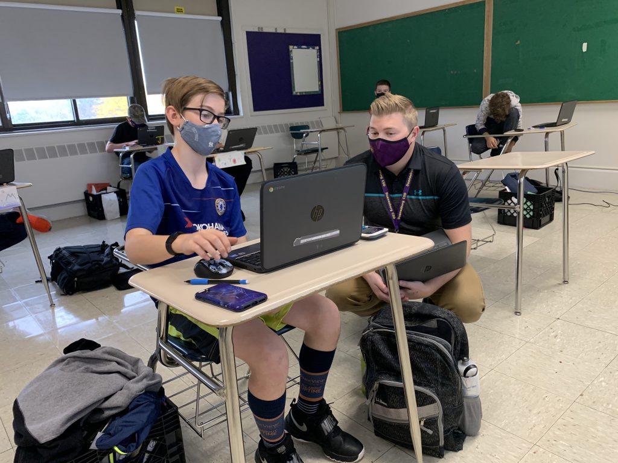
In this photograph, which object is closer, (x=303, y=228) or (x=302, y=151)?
(x=303, y=228)

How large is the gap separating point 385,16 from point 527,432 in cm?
639

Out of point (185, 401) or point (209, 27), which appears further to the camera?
point (209, 27)

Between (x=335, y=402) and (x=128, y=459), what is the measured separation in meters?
0.77

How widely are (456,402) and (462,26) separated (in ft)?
18.4

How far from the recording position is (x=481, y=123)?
506 centimetres

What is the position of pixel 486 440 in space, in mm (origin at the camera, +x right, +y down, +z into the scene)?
(568, 668, 1475)

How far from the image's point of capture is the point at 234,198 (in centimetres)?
150

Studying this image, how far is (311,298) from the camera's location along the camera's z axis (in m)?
1.40

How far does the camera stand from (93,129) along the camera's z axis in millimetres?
5398

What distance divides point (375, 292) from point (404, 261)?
220 mm

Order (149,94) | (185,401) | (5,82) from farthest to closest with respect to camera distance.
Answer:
(149,94) > (5,82) > (185,401)

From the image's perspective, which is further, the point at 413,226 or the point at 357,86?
the point at 357,86

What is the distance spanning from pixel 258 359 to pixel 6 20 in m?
5.21

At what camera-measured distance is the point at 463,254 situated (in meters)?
1.66

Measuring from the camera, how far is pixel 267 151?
6.97 meters

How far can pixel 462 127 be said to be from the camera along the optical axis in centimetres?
617

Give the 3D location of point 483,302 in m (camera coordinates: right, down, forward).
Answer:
(0.67, 0.27, 1.76)

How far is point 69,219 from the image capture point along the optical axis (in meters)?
5.29

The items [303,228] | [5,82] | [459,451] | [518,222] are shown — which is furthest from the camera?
[5,82]

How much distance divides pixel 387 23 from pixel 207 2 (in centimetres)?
253

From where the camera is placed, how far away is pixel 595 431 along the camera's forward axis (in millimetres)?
1479

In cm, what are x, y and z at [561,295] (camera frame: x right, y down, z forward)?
(136, 35, 248)
